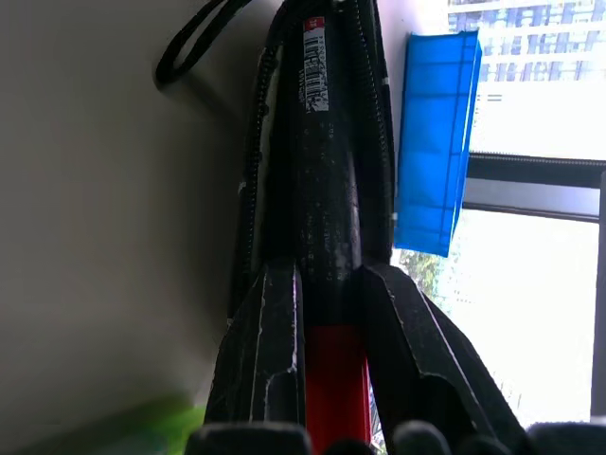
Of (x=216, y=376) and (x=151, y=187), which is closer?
(x=216, y=376)

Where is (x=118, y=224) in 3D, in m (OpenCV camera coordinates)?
(-0.043, -0.001, 0.089)

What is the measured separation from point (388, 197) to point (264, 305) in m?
0.054

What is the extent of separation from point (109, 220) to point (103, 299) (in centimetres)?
1.9

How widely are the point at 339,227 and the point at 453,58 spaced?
381 mm

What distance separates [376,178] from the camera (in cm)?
10.7

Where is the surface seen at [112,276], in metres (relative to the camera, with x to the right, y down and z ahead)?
(-0.044, 0.012, 0.089)

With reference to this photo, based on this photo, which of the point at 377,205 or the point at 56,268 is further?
the point at 377,205

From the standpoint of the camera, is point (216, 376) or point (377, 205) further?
point (377, 205)

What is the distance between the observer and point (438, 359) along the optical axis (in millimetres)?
60

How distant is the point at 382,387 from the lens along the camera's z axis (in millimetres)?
74

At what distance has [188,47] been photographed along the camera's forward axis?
106mm

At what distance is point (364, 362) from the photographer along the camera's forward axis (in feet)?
0.281

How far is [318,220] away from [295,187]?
0.012 meters

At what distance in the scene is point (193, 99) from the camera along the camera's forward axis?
110 millimetres

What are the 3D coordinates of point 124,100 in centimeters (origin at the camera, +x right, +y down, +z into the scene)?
(-4.1, -3.0, 8.7)

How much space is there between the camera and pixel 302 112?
104 millimetres

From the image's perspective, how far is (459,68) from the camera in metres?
0.392

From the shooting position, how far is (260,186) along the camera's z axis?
0.332ft

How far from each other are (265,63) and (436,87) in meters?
0.355
